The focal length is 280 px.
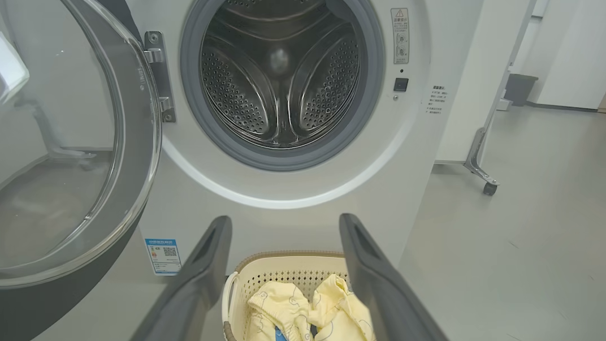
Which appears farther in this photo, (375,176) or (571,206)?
(571,206)

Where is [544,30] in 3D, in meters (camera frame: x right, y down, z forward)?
(2.360, -1.372, 2.888)

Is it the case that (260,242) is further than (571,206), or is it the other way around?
(571,206)

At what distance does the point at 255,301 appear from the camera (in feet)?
1.66

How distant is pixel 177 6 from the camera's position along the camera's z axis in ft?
1.35

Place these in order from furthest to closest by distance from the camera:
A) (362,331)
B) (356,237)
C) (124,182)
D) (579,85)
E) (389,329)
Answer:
(579,85) → (362,331) → (124,182) → (356,237) → (389,329)

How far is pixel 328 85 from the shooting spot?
0.52 m

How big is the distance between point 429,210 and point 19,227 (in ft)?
3.62

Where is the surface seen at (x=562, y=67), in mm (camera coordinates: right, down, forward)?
(2475, -984, 2812)

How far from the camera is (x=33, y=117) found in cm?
24.7

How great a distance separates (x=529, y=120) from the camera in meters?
2.52

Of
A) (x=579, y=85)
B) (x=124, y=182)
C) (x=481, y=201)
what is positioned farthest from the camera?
(x=579, y=85)

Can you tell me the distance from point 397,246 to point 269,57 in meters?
0.48

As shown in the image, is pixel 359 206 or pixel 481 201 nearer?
pixel 359 206

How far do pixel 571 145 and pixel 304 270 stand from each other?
231.0cm

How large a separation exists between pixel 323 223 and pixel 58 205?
442mm

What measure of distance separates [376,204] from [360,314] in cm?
21.3

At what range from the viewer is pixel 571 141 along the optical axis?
2032mm

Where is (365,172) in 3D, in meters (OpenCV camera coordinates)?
(0.119, 0.004, 0.551)

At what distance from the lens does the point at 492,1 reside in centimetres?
101.8

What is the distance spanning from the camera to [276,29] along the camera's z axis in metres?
0.47

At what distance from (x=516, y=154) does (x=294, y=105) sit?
1695mm

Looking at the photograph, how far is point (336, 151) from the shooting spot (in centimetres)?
53.2
